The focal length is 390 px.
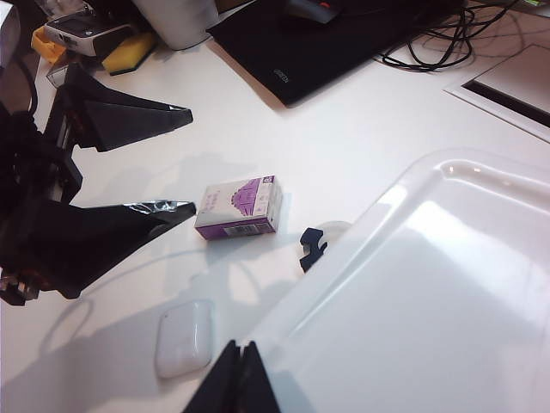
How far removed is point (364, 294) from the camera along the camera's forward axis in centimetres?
28.6

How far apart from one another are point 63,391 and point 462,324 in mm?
311

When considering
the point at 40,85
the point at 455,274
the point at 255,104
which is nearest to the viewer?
the point at 455,274

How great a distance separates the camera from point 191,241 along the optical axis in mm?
388

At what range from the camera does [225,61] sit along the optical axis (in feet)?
2.134

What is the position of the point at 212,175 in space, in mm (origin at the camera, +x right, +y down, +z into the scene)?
(-78, -35, 451)

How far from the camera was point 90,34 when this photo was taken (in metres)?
0.796

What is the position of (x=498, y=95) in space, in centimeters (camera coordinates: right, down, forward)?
(21.0, -10.5, 37.6)

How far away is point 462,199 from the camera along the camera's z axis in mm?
312

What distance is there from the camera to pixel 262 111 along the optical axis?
50.7 cm

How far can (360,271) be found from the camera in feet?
0.982

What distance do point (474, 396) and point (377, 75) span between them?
362mm

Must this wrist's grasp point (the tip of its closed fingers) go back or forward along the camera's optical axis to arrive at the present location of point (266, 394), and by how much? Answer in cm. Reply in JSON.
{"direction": "back", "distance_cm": 1.8}

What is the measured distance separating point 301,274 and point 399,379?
107 millimetres

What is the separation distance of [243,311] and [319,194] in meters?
0.131

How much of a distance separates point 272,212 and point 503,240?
182 mm

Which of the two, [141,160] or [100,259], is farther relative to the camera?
[141,160]

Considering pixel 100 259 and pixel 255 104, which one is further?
pixel 255 104

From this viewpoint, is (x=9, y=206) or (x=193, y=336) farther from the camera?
(x=193, y=336)

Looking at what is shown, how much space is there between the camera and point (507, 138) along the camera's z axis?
338 millimetres

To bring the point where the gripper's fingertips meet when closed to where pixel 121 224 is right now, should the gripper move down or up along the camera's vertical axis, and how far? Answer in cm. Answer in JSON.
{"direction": "up", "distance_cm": 2.6}

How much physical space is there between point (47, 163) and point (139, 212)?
74 mm

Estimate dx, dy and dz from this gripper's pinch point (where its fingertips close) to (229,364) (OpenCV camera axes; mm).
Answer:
(-2, -2, -8)

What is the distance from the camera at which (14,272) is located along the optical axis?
19.1cm

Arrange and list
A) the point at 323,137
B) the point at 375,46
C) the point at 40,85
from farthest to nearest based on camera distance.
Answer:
the point at 40,85
the point at 375,46
the point at 323,137

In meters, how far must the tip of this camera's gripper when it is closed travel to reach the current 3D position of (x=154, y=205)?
0.146

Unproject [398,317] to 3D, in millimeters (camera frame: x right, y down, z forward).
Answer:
(80, 76, 266)
